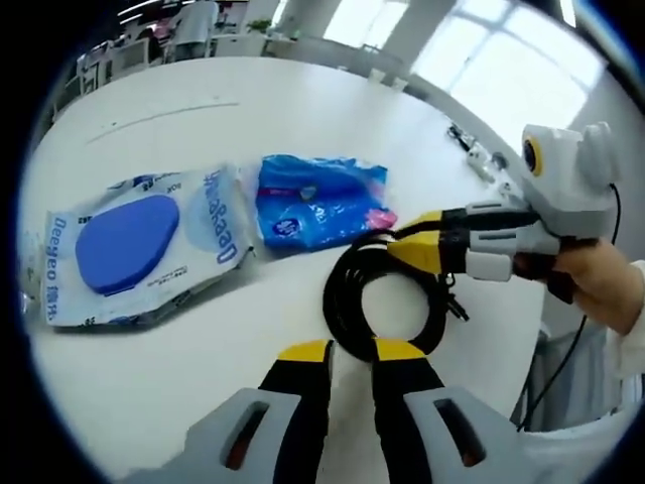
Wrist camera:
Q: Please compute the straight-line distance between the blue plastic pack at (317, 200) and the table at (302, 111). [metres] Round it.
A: 0.23 metres
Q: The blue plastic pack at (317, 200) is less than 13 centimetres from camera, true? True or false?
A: False.
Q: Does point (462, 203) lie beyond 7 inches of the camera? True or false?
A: True.
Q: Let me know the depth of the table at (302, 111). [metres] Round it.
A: I'd estimate 0.30 metres.
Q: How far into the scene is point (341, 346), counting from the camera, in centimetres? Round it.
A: Depth: 13 centimetres.
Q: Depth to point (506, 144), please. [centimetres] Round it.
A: Depth: 136 centimetres.
